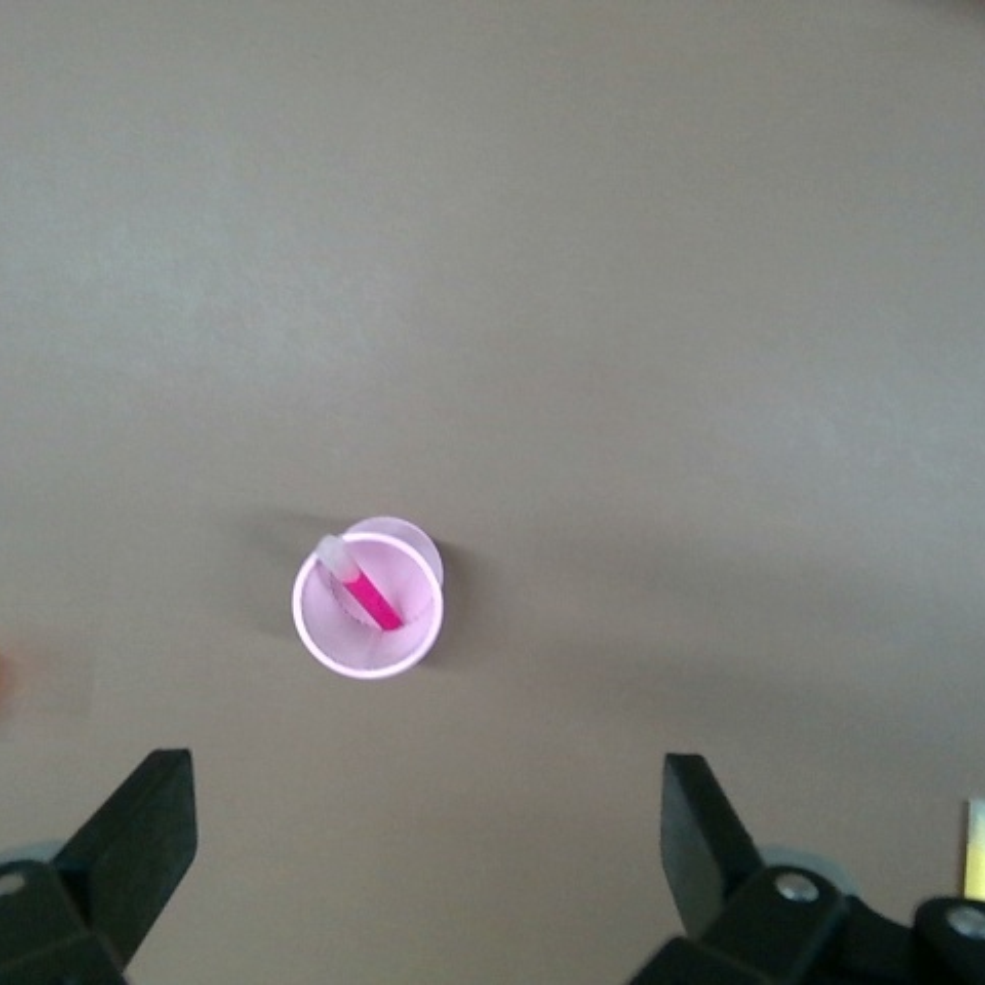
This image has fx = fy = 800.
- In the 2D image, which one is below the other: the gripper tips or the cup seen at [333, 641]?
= the gripper tips
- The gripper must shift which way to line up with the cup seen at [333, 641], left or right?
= left
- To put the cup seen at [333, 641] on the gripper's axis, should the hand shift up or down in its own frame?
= down
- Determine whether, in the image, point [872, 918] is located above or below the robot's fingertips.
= below
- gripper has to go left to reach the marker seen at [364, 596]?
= yes
